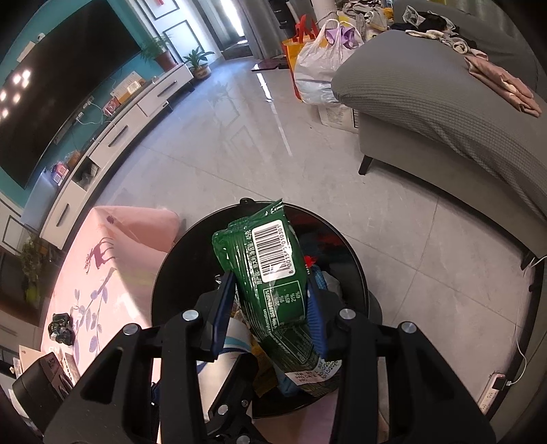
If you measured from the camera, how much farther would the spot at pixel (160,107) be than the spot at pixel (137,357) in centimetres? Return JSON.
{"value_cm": 144.4}
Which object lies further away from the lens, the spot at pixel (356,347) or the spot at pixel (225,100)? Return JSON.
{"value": "spot at pixel (225,100)"}
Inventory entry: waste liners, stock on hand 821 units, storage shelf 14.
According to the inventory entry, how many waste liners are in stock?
821 units
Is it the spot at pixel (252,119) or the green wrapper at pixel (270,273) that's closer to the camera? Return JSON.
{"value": "green wrapper at pixel (270,273)"}
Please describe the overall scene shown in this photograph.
A black gripper holds a crumpled green package with a barcode above a round black bin in a living area with a tiled floor. A grey sofa with clothing on it stands to the right, and a television and a white cabinet with drawers are to the left. Some bags rest on the floor near the far end of the sofa.
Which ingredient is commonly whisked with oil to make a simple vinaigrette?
Vinegar
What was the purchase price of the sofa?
The photograph does not show what the sofa cost.
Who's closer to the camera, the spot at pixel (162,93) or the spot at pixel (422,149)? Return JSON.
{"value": "spot at pixel (422,149)"}
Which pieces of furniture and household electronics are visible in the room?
A sofa, a cabinet, a table and a television
